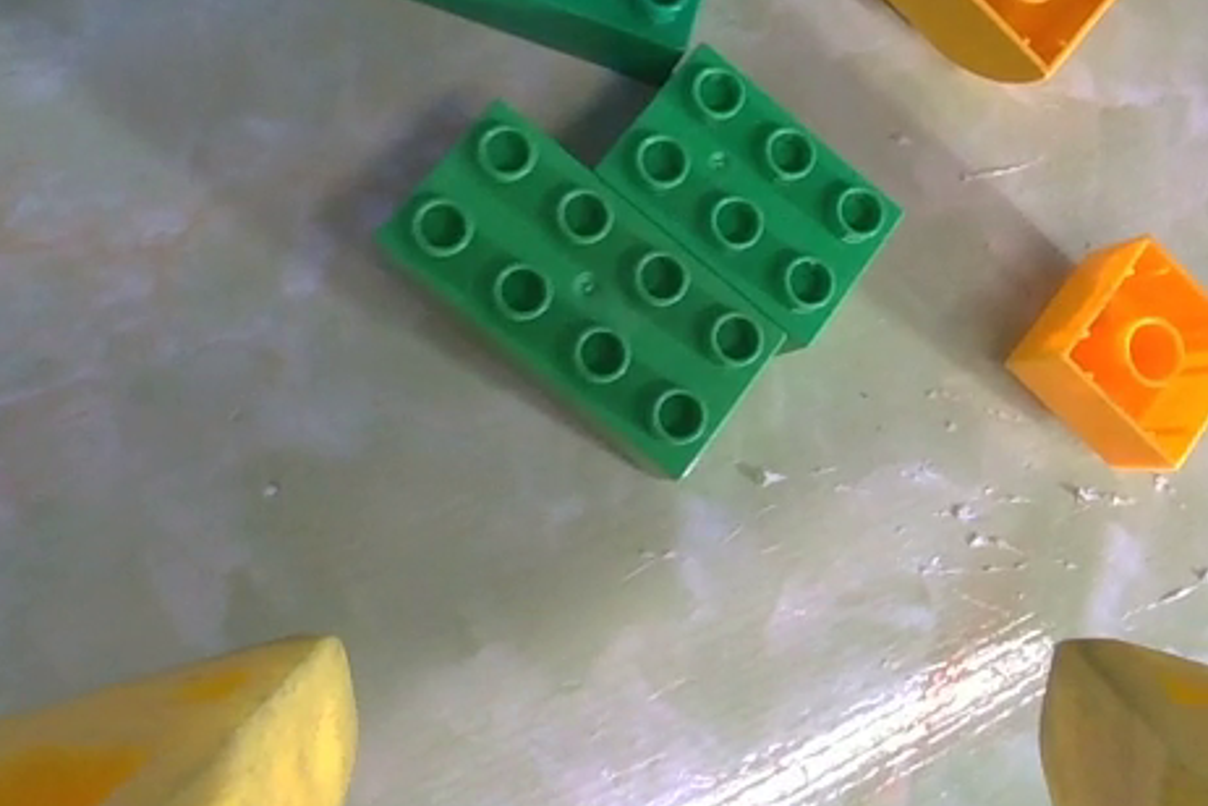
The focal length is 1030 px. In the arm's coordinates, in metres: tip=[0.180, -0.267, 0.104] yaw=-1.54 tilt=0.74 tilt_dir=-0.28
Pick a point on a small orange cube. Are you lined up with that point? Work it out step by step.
Small orange cube: at (1130, 349)
Going straight down, the gripper lands at: (559, 565)
Error right in the image ≈ 0.105 m
Error up in the image ≈ 0.041 m
Image right, in the arm's axes = (cos(yaw), sin(yaw)) = (cos(-1.54), sin(-1.54)) = (0.031, -1.000)
Image up, in the arm's axes = (-sin(yaw), cos(yaw)) = (1.000, 0.031)
Move = error right × image right + error up × image up = 0.105 × (0.031, -1.000) + 0.041 × (1.000, 0.031) = (0.044, -0.104) m
New position = tip + move = (0.180, -0.267) + (0.044, -0.104) = (0.224, -0.371) m
Distance to move = √(0.044² + (-0.104)²) = 0.113 m
Lined up (within 0.02 m)? 0.113 ≥ 0.02, so no
